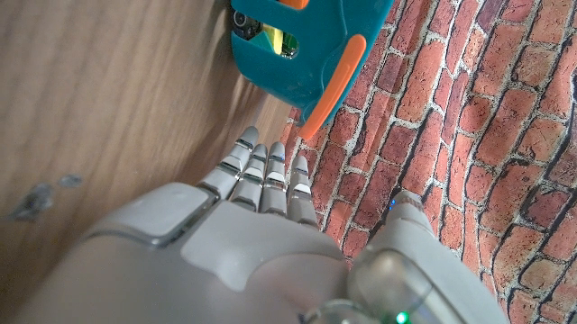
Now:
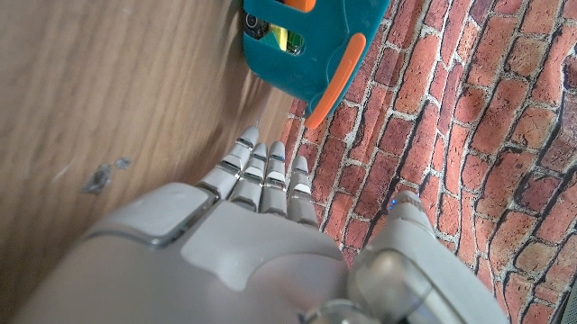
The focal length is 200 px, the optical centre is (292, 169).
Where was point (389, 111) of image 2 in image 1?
[392, 118]
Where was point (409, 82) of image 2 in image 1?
[413, 89]
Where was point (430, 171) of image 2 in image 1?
[433, 182]
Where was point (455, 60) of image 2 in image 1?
[461, 68]
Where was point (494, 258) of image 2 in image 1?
[498, 274]
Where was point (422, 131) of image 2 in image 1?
[425, 140]
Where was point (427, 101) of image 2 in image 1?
[431, 109]
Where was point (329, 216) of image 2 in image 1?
[327, 224]
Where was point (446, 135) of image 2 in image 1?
[450, 145]
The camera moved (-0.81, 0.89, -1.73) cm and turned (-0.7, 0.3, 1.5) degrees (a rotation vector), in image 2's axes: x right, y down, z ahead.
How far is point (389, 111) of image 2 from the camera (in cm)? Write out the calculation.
Match in image 1: (392, 118)
Lens distortion: small
Corrected for the turn = (392, 118) rotated by (0.7, -0.3, -1.5) degrees = (390, 113)
Shift in y = 113 - 111 = 2 px, too small to triangulate
Depth ≈ 51.7 cm
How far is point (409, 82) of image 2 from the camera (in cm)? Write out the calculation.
Match in image 1: (413, 89)
Lens distortion: small, but non-square pixels can throw off triangulation
Depth ≈ 50.3 cm
